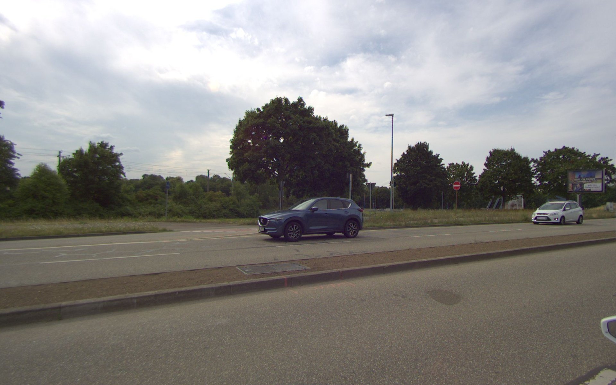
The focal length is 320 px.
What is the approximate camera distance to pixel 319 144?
27.5 meters

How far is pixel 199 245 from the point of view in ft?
34.4

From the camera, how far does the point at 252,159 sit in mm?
26791

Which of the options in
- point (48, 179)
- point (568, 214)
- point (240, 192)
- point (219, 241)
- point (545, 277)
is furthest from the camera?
point (240, 192)

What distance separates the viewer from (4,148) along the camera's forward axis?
39.6m

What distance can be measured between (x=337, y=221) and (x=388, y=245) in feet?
10.5

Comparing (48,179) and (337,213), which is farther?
(48,179)

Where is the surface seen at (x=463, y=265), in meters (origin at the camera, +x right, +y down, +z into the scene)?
(3.37, 1.49, 6.94)

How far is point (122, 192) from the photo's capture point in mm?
53332

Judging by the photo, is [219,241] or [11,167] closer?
[219,241]

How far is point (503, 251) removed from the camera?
836cm

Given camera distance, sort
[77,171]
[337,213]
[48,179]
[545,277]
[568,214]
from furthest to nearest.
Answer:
1. [77,171]
2. [48,179]
3. [568,214]
4. [337,213]
5. [545,277]

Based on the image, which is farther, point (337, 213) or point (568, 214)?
point (568, 214)

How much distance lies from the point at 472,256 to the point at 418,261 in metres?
1.85

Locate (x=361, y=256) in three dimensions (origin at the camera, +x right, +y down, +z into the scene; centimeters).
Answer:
(117, 136, 723)

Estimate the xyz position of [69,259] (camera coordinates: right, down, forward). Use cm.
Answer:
(-611, 157, 801)

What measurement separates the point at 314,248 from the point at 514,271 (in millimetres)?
5104

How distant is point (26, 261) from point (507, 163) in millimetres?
78068

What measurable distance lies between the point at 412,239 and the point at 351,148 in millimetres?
29690

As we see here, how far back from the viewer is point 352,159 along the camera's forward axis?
3872 centimetres

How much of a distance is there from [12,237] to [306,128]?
2128cm

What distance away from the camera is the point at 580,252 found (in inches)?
345

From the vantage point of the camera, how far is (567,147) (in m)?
63.6
